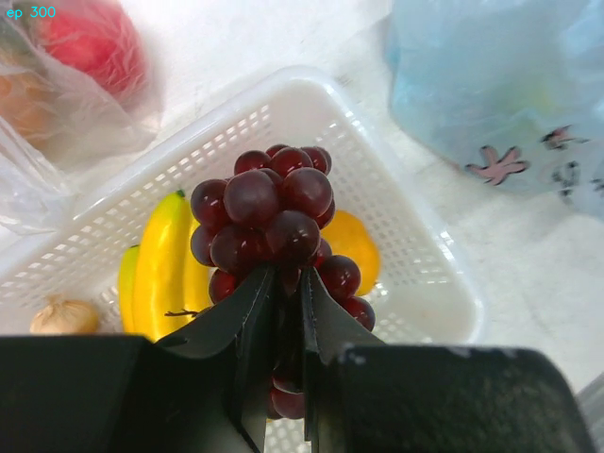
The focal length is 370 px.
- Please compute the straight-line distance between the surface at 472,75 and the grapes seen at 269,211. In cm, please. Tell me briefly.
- 26.3 centimeters
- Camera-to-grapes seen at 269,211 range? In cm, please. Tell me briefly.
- 13.7 centimeters.
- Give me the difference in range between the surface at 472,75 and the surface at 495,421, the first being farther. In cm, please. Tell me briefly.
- 28.0 centimeters behind.
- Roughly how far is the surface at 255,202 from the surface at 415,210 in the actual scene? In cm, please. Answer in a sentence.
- I'd say 17.8 centimeters.
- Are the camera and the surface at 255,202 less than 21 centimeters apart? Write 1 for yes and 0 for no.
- 1
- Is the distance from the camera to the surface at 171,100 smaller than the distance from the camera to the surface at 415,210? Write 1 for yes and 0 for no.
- 0
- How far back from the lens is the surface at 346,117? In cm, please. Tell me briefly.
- Depth: 27.3 centimeters.
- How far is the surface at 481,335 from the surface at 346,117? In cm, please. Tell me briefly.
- Around 19.8 centimeters.
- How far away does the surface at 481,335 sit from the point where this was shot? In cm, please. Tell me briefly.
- Approximately 28.9 centimeters.
